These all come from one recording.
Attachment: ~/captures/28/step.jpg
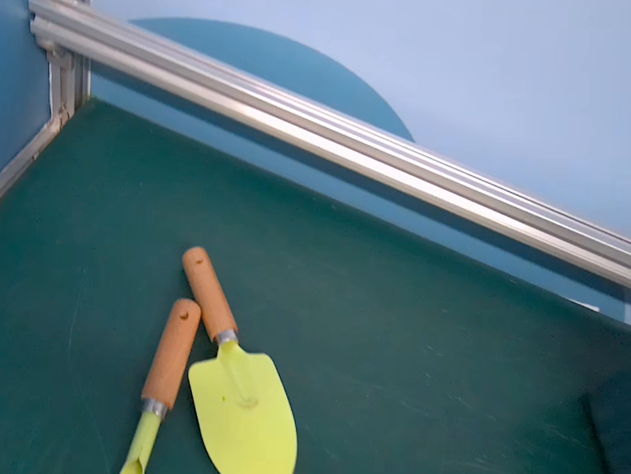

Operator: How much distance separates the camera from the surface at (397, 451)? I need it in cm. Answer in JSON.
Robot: {"result_cm": 34.4}
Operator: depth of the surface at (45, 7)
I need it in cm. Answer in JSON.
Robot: {"result_cm": 36.3}
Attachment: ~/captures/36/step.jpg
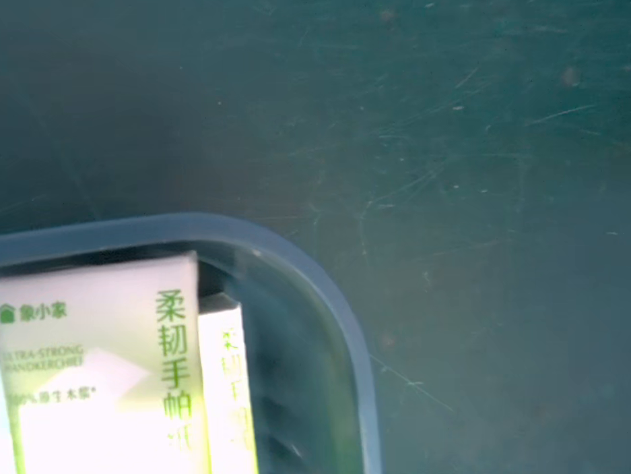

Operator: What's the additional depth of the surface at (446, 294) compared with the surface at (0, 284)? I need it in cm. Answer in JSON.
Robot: {"result_cm": 13.0}
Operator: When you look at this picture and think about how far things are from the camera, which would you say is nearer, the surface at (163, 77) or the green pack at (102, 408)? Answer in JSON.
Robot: {"result": "green pack at (102, 408)"}
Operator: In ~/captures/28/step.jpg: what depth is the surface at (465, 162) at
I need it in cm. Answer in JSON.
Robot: {"result_cm": 49.7}
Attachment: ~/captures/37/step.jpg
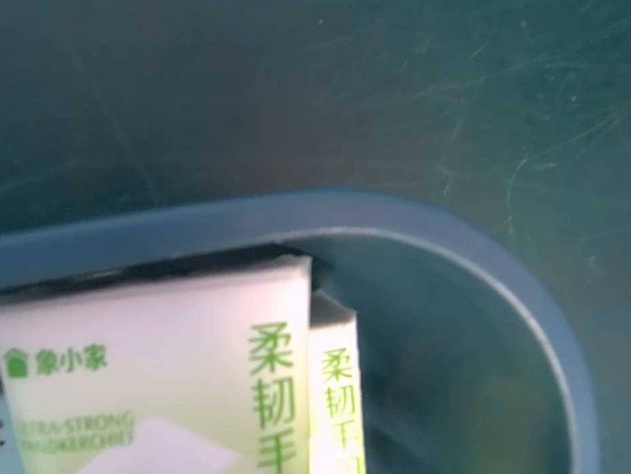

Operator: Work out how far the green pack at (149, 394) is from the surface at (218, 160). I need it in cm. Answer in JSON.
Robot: {"result_cm": 6.9}
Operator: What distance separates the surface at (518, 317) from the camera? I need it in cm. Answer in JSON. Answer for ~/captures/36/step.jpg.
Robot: {"result_cm": 24.3}
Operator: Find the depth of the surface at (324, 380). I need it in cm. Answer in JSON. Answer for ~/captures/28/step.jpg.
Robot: {"result_cm": 35.3}
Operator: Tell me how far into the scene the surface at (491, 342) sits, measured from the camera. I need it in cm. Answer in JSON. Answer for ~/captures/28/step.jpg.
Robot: {"result_cm": 45.6}
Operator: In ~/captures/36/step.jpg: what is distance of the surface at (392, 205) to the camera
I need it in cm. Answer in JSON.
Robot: {"result_cm": 20.6}
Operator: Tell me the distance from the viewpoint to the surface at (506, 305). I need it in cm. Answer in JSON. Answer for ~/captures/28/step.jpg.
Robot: {"result_cm": 50.0}
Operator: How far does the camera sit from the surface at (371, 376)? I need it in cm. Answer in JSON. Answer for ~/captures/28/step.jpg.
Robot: {"result_cm": 37.5}
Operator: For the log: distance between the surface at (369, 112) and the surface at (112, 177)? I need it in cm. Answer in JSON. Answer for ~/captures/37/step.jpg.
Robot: {"result_cm": 7.3}
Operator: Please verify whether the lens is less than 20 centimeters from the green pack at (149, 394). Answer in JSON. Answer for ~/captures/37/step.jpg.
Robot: {"result": true}
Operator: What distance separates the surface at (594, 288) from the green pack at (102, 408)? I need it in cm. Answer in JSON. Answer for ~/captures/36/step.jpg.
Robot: {"result_cm": 24.4}
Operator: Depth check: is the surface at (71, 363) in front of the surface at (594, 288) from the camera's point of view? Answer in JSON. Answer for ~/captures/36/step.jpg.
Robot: {"result": true}
